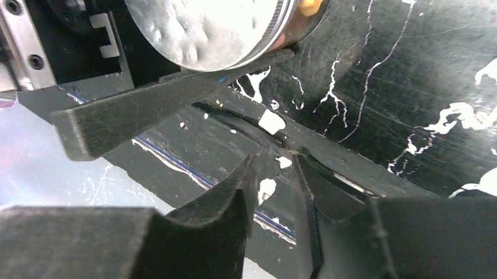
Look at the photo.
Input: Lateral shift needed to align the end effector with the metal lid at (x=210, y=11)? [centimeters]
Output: left 2.5 cm
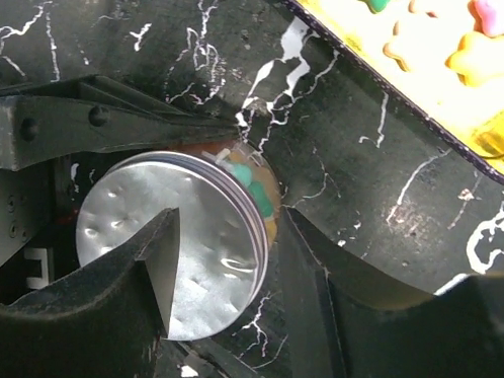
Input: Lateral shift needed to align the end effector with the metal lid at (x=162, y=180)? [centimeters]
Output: left 2.6 cm
